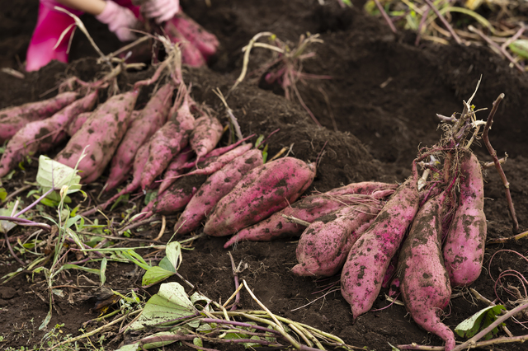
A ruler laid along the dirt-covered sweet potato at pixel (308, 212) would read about 9.1 in.
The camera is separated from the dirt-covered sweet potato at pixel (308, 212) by 27.6 in.
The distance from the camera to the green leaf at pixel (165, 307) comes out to 23.4 in.
